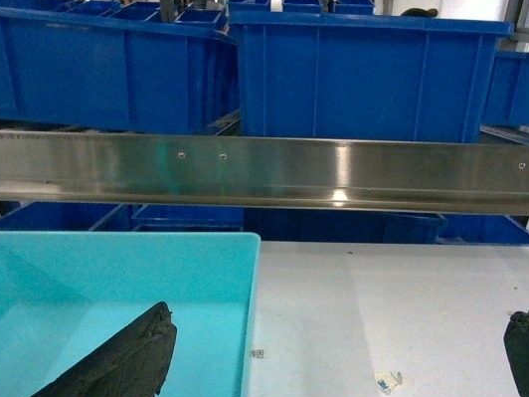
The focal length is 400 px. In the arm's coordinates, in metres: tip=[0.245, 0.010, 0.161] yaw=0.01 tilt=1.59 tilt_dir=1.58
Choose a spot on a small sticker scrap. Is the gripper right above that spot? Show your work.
Small sticker scrap: at (387, 381)
Where the gripper would land: below the picture
Error right in the picture ≈ 0.079 m
Error up in the picture ≈ 0.204 m
Picture right, in the arm's axes = (cos(yaw), sin(yaw)) = (cos(0.01), sin(0.01)) = (1.000, 0.010)
Picture up, in the arm's axes = (-sin(yaw), cos(yaw)) = (-0.010, 1.000)
Move = error right * picture right + error up * picture up = 0.079 * (1.000, 0.010) + 0.204 * (-0.010, 1.000) = (0.077, 0.205) m
New position = tip + move = (0.245, 0.010) + (0.077, 0.205) = (0.322, 0.215) m
Length of the move = sqrt(0.077^2 + 0.205^2) = 0.219 m
Lined up (within 0.02 m)? 0.219 >= 0.02, so no
